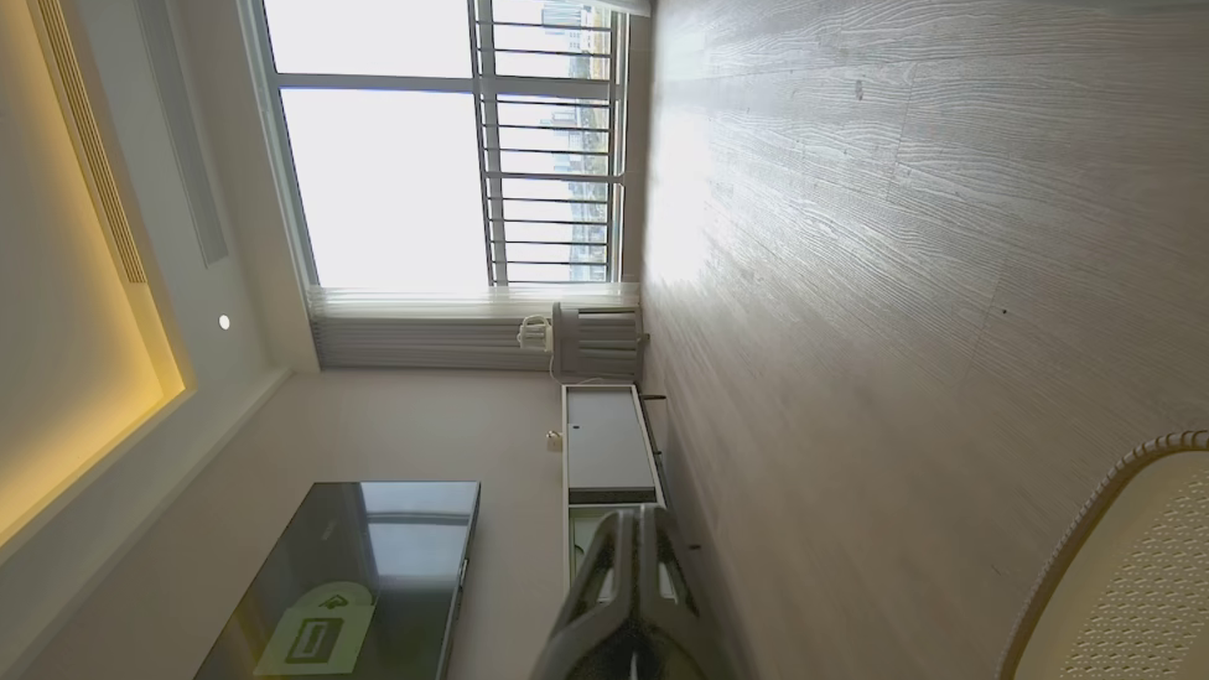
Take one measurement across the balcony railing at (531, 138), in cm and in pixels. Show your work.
Actual size: about 86.4 cm
Opposite edges: (480, 138), (622, 138)
Size in pixels = 622 - 480 = 142 px
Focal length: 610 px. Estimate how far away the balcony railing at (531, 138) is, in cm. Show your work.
Depth = focal length * actual size / size in pixels = 610 * 86.4 / 142 = 371.2 cm
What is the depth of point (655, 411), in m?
3.157
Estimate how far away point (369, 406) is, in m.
3.532
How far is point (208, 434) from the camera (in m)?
3.304
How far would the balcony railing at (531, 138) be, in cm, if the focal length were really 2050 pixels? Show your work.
Depth = focal length * actual size / size in pixels = 2050 * 86.4 / 142 = 1247.3 cm
